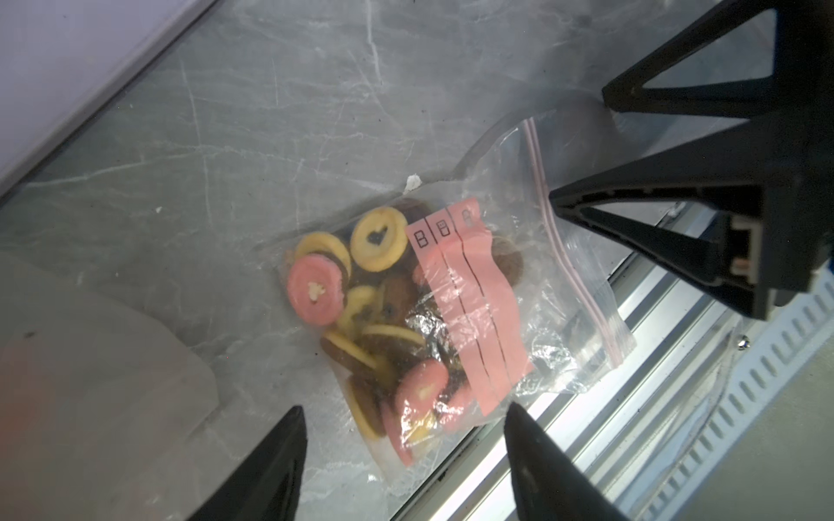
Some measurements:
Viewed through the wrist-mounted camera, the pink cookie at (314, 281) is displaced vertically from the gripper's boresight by 2cm up.
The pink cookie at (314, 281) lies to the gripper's left.
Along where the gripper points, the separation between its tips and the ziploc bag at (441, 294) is 4cm.
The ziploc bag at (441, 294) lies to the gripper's right.
